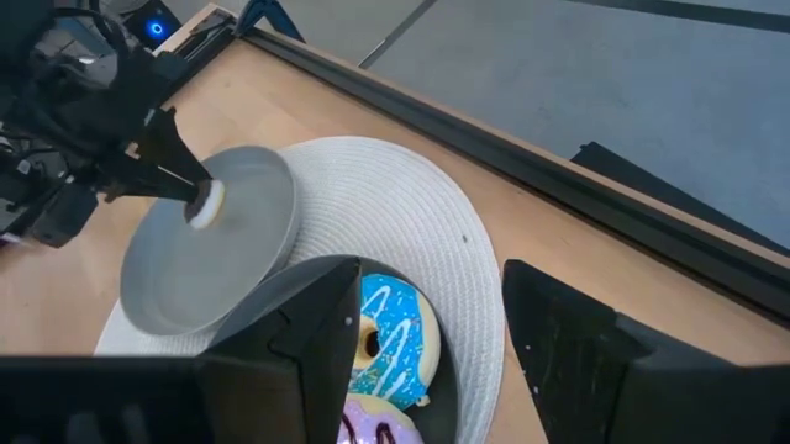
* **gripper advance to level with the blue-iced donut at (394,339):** 8.5 cm
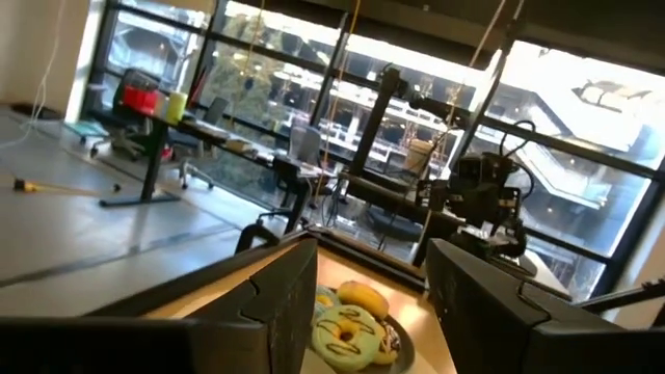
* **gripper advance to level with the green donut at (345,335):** 23.8 cm
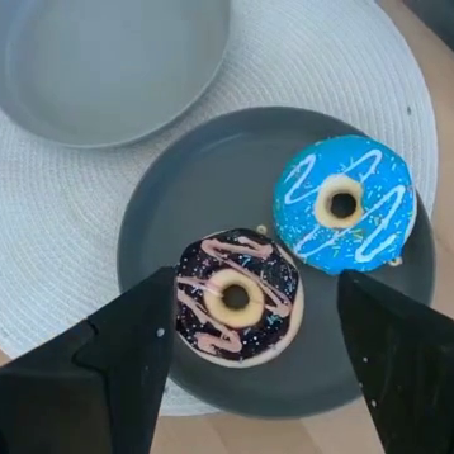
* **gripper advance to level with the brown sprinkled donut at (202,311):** 10.7 cm
